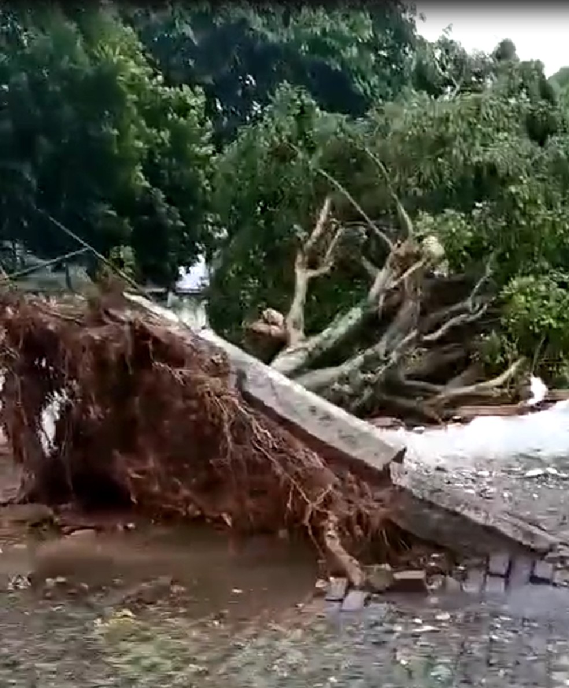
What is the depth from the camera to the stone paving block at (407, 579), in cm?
539.2
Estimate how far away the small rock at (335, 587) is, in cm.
527.9
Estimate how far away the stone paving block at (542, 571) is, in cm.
561.1
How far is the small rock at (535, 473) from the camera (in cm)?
805.4
